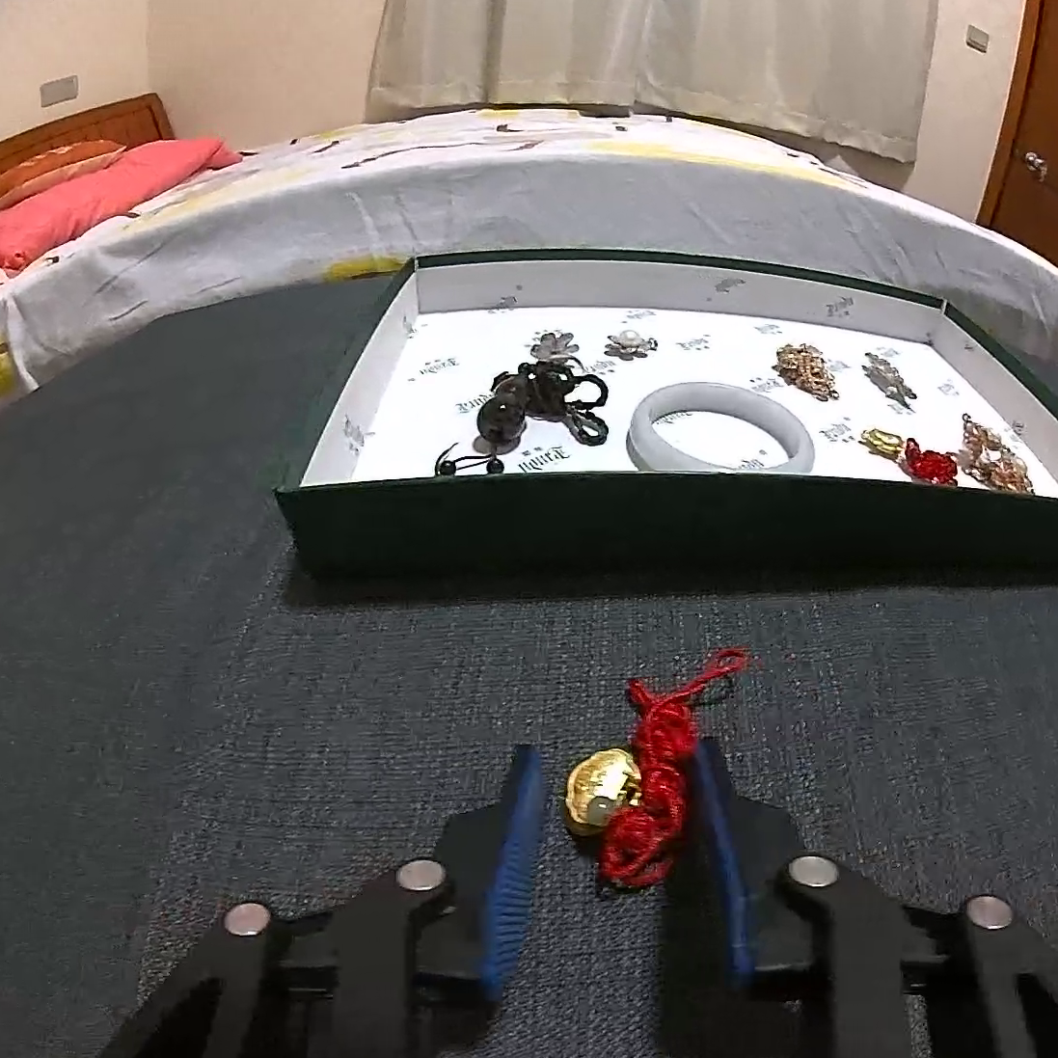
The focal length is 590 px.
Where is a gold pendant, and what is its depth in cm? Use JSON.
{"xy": [601, 790], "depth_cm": 11.8}
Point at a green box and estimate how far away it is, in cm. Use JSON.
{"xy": [706, 538], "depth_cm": 16.0}
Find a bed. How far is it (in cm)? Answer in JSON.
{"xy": [514, 191], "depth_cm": 39.3}
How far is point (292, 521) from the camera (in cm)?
13.8
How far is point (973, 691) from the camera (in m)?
0.153
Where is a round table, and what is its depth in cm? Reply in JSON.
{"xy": [129, 644], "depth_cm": 13.8}
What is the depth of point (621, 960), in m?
0.104
